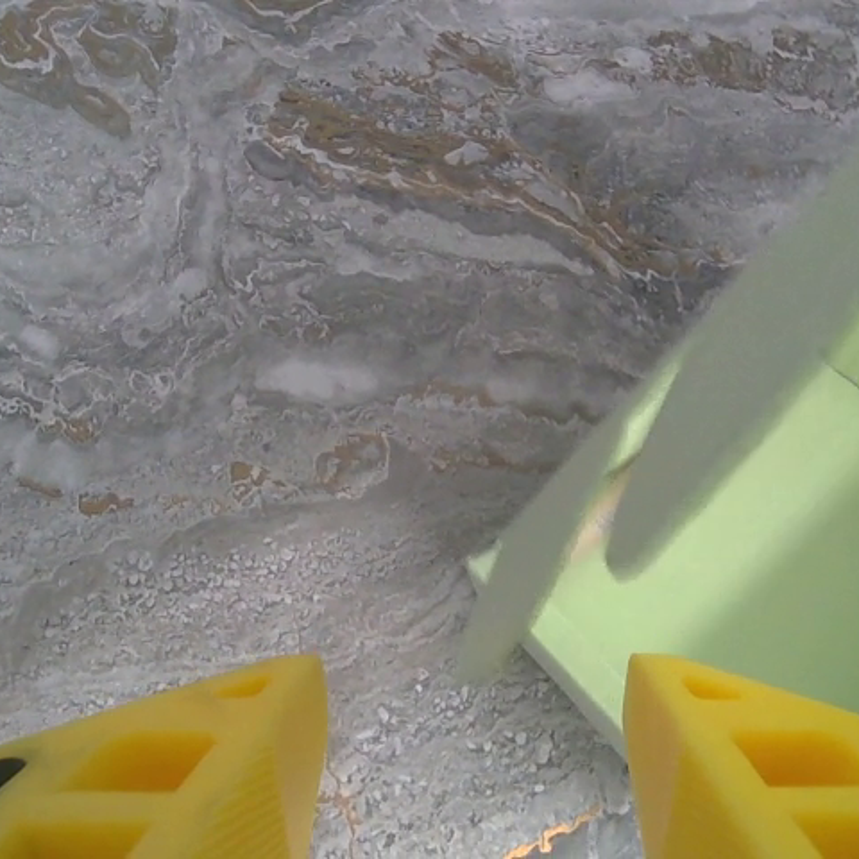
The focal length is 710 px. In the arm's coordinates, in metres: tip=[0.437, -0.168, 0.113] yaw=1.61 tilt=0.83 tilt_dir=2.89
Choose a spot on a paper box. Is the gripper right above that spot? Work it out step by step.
Paper box: pixel (815, 573)
Spot straight below the gripper: (364, 687)
Offset right in the picture ≈ 0.136 m
Offset up in the picture ≈ 0.033 m
Picture right, in the arm's axes = (cos(yaw), sin(yaw)) = (cos(1.61), sin(1.61)) = (-0.039, 0.999)
Picture up, in the arm's axes = (-sin(yaw), cos(yaw)) = (-0.999, -0.039)
Move = offset right · picture right + offset up · picture up = 0.136 · (-0.039, 0.999) + 0.033 · (-0.999, -0.039) = (-0.038, 0.135) m
New position = tip + move = (0.437, -0.168) + (-0.038, 0.135) = (0.399, -0.033) m
Distance to move = √((-0.038)² + 0.135²) = 0.140 m
Lined up (within 0.02 m)? 0.140 ≥ 0.02, so no
